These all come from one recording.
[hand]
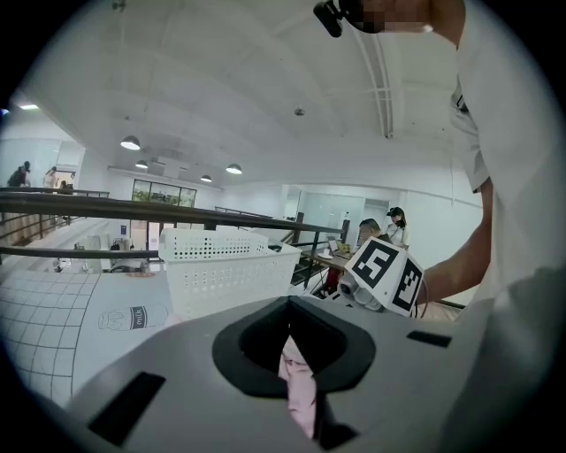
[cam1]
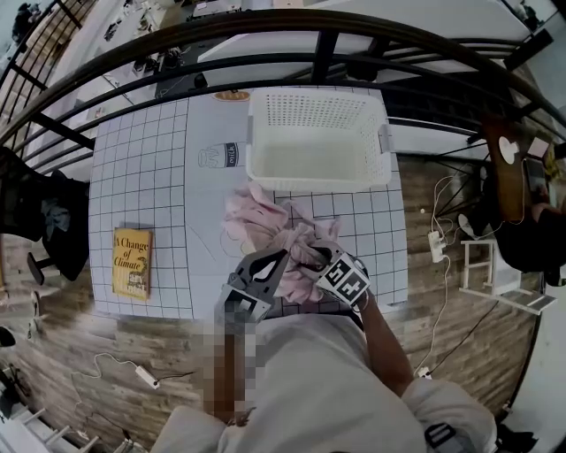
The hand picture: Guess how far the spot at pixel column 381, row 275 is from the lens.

13 cm

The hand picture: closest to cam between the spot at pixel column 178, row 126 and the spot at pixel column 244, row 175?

The spot at pixel column 178, row 126

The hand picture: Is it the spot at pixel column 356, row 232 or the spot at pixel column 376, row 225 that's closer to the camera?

The spot at pixel column 376, row 225

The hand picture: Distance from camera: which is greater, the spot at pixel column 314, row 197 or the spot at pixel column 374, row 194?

The spot at pixel column 314, row 197

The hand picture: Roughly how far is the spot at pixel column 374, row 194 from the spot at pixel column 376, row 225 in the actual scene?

371 cm

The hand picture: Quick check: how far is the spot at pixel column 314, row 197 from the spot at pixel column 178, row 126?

566 cm

